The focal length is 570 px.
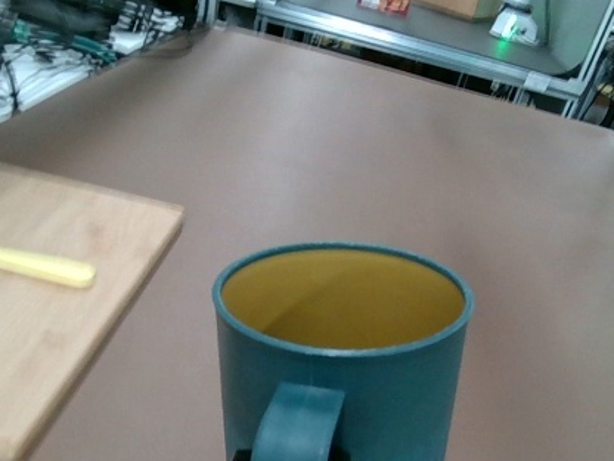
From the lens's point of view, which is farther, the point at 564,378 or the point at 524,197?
the point at 524,197

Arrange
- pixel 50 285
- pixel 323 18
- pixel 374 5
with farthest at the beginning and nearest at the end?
pixel 374 5 > pixel 323 18 > pixel 50 285

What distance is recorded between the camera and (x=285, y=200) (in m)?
0.724

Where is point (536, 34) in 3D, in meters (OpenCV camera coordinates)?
(0.939, -0.797, 2.350)

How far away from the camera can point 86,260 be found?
503 mm

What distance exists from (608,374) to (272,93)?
2.545 ft

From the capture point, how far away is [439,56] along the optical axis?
6.228ft

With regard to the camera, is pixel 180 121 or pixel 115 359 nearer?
pixel 115 359

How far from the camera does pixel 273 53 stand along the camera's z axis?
1372 mm

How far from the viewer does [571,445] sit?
0.447 meters

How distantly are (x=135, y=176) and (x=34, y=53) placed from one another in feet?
1.487

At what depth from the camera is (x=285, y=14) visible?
1.929 m

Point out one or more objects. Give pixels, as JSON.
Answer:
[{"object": "cup", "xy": [359, 350]}]

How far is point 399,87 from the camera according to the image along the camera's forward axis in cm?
134.4

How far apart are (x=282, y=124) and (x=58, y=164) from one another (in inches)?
15.37

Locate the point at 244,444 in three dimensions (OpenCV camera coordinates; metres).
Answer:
(-0.019, 0.064, 0.169)

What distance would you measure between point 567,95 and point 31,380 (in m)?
1.965

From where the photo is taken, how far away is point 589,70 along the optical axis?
1960 mm
